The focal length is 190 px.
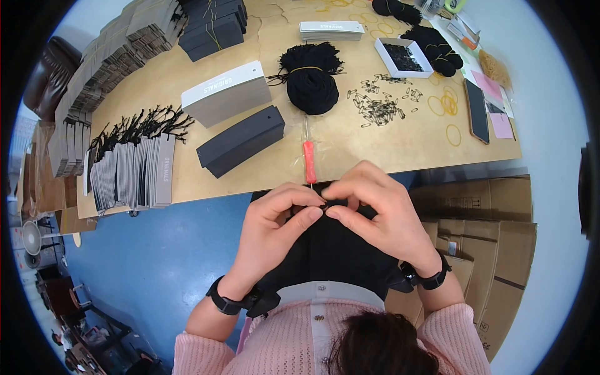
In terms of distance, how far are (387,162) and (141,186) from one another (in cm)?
44.4

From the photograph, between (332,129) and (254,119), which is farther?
(332,129)

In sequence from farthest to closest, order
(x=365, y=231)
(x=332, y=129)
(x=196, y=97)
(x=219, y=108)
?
1. (x=332, y=129)
2. (x=219, y=108)
3. (x=196, y=97)
4. (x=365, y=231)

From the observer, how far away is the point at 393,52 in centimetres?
29.9

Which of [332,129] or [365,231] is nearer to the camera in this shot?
[365,231]

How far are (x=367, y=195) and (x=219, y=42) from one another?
0.413 m

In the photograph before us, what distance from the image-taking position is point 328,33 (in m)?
0.282

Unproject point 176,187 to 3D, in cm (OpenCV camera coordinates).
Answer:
(-22.8, -0.8, 29.9)

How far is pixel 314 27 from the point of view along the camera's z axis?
27.1 cm

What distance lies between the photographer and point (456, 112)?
0.981 feet

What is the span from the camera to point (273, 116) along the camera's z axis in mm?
240

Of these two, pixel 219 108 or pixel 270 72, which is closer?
pixel 219 108

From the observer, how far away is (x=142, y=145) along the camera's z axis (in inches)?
10.62

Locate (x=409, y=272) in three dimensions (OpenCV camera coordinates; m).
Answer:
(0.160, 0.119, 0.234)

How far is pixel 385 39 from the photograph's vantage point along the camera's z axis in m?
0.295

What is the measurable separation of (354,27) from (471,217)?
78.2 cm

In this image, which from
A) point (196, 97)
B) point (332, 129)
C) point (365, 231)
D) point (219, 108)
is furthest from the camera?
point (332, 129)

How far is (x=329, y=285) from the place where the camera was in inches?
14.02

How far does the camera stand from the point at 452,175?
0.744m

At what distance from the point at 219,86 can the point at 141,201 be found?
25.2cm

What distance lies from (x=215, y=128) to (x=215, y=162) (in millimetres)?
87

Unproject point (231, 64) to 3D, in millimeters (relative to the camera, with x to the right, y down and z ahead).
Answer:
(-143, -261, 313)

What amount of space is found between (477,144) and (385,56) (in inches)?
11.48
